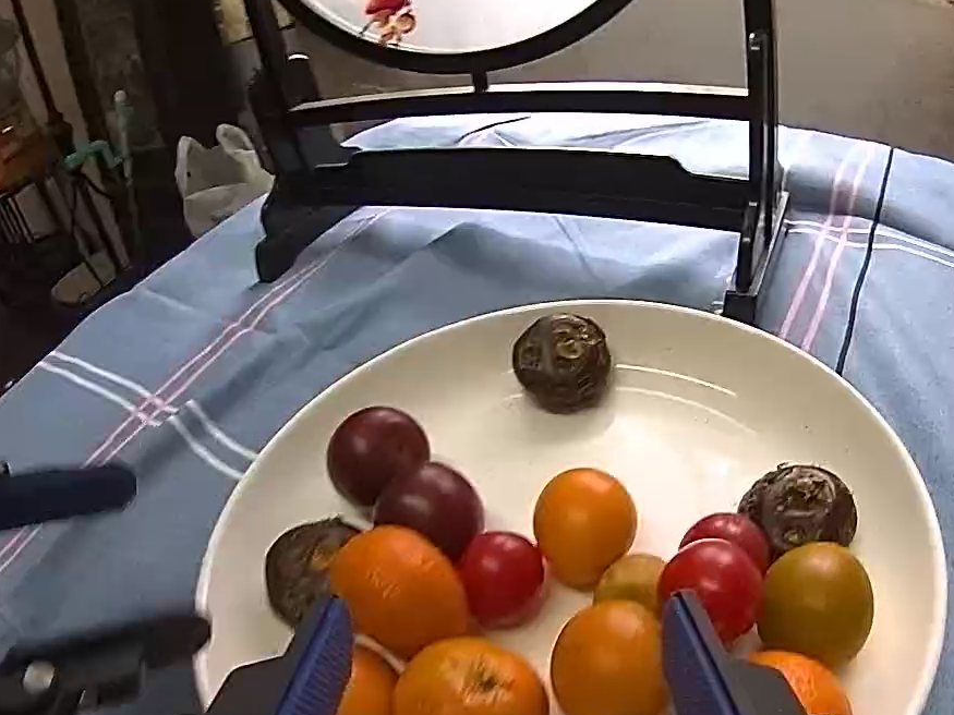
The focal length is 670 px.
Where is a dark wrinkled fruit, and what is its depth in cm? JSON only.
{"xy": [562, 364], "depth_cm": 28.3}
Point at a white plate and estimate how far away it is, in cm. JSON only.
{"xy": [708, 403], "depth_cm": 27.4}
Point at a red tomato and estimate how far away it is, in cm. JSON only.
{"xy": [725, 580], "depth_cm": 17.4}
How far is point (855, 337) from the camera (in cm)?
31.0
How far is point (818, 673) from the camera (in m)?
0.149
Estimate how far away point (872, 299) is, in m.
0.330
